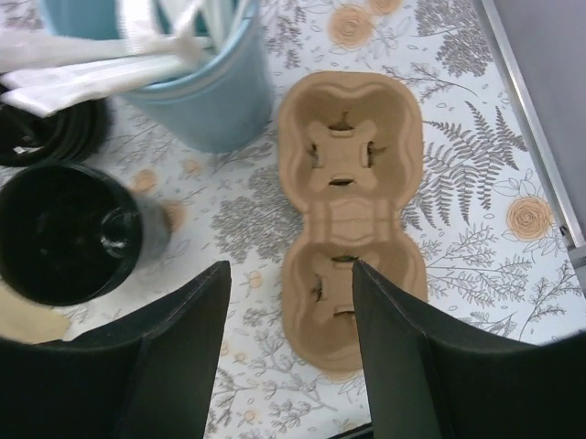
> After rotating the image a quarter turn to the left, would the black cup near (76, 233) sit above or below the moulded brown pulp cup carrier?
below
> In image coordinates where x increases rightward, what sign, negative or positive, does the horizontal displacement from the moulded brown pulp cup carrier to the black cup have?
negative
